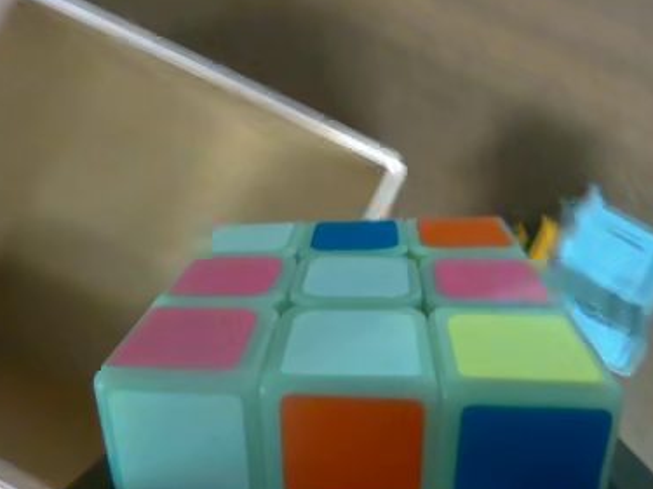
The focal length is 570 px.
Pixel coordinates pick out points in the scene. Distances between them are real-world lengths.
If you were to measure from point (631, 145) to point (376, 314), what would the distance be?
0.972ft

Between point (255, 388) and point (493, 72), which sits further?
point (493, 72)

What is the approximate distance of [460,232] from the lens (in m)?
0.101

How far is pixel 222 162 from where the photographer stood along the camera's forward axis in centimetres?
32.3

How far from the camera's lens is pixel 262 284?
86mm

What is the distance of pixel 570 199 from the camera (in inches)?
12.41

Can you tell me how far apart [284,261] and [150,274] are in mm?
248

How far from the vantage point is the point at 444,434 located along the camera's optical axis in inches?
2.52

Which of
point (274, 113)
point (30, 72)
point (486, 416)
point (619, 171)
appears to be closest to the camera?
point (486, 416)

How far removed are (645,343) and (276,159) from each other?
0.750 feet

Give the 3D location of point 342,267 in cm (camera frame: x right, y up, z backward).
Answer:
(0.2, -0.4, -9.0)

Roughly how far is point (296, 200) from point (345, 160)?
0.036 m

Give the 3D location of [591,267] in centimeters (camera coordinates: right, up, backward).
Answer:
(11.8, -1.0, -25.2)

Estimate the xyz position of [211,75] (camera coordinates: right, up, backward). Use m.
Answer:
(-0.047, 0.069, -0.229)

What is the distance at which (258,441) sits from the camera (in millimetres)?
66

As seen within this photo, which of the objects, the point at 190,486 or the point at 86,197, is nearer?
the point at 190,486

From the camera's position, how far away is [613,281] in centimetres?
25.2

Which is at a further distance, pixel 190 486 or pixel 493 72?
pixel 493 72

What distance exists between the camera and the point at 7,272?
32.4 centimetres

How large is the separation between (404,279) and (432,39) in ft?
0.888

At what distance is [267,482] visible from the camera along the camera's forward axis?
68mm

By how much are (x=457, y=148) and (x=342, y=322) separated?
26.2 centimetres

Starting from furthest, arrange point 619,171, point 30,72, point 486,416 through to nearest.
point 619,171 > point 30,72 > point 486,416
